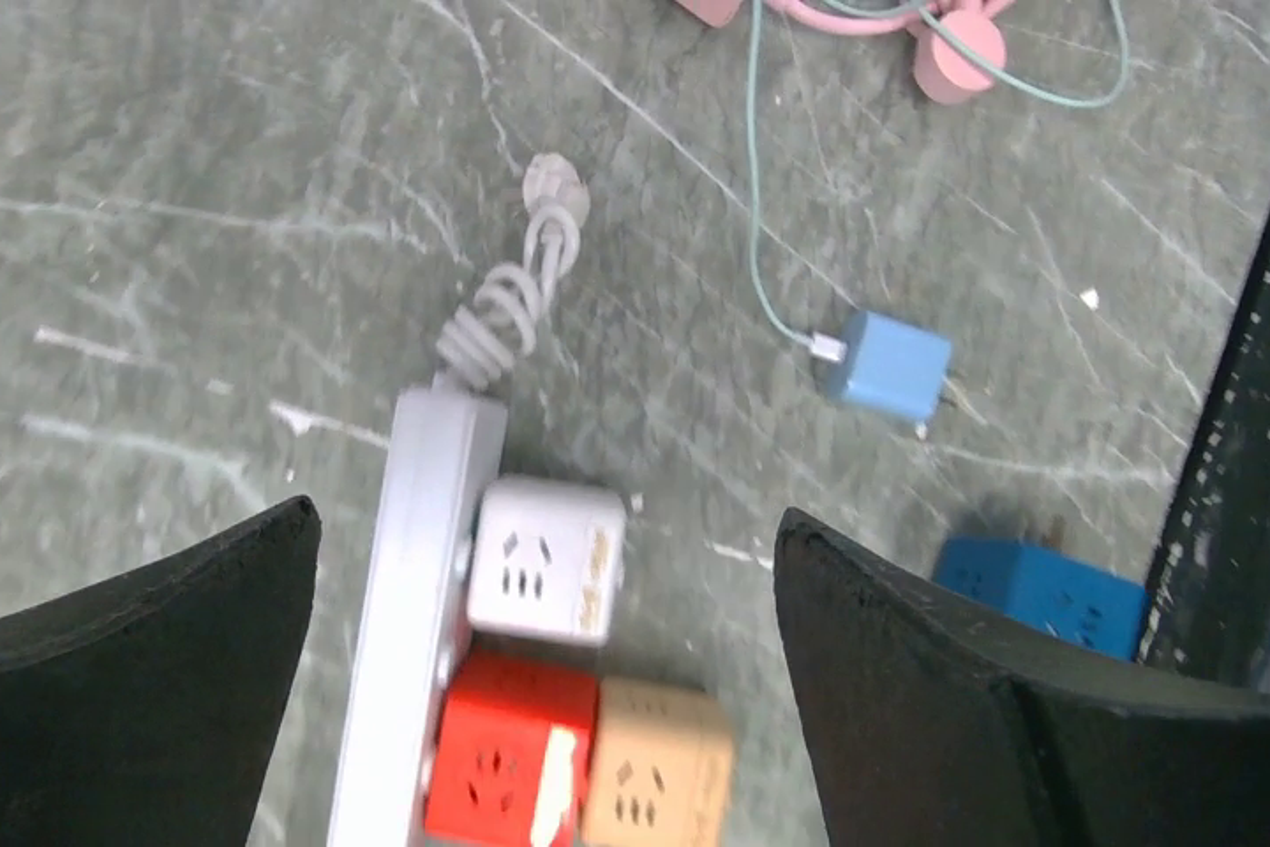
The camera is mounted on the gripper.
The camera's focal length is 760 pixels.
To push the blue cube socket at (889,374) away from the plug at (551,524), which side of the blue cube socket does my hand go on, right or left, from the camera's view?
Left

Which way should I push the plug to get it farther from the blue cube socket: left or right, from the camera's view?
Left

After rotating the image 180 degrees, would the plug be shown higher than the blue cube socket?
Yes

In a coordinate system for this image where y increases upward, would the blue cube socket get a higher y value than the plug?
Yes

